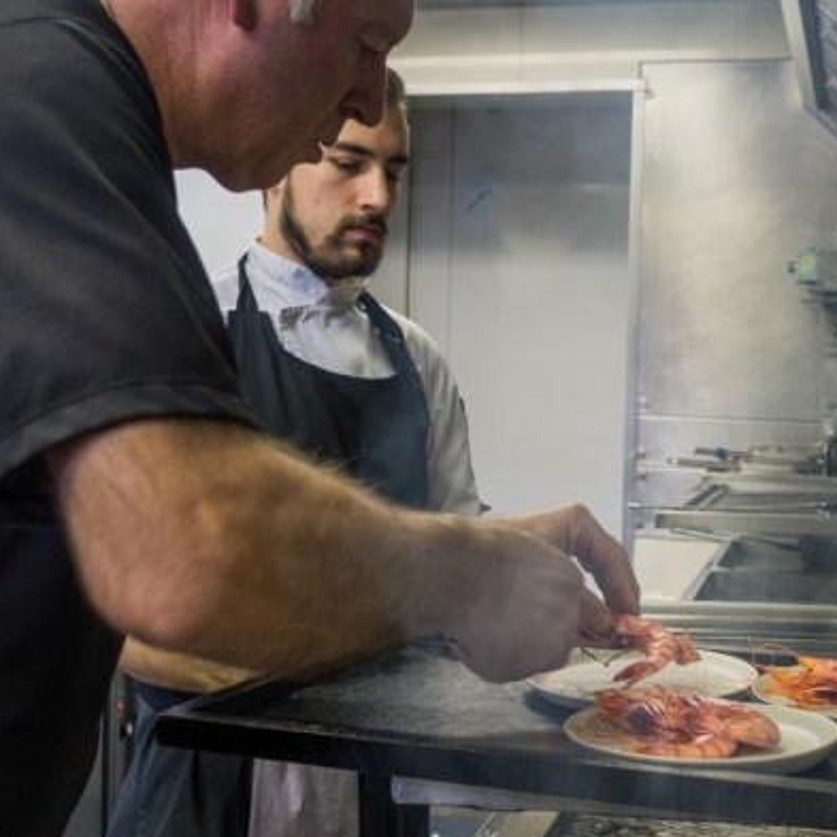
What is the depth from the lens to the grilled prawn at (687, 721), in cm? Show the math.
Edge pixels: (593, 713), (779, 733)
Physical size parallel to the image plane ~ 15.6 cm
Apparent size = sqrt((779 - 593)**2 + (733 - 713)**2) = 187 px
Focal length ~ 1300 px
Distance from the camera = focal length * physical size / apparent size = 1300 * 15.6 / 187 = 108.4 cm
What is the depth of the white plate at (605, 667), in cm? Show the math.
Edge pixels: (527, 686), (755, 668)
Physical size parallel to the image plane ~ 23.2 cm
Apparent size = sqrt((755 - 527)**2 + (686 - 668)**2) = 229 px
Distance from the camera = focal length * physical size / apparent size = 1300 * 23.2 / 229 = 131.7 cm
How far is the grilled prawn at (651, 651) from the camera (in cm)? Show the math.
Edge pixels: (620, 648), (696, 649)
Physical size parallel to the image plane ~ 8.2 cm
Apparent size = sqrt((696 - 620)**2 + (649 - 648)**2) = 76 px
Distance from the camera = focal length * physical size / apparent size = 1300 * 8.2 / 76 = 140.3 cm
